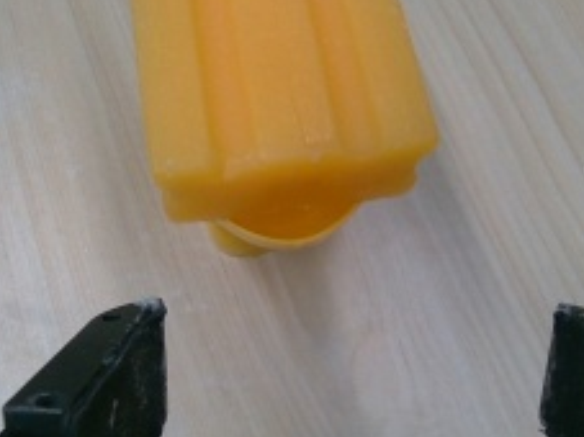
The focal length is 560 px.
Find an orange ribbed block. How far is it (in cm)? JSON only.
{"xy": [292, 132], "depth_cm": 13.4}
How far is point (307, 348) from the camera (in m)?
0.21
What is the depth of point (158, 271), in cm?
21.2
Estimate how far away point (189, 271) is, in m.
0.21
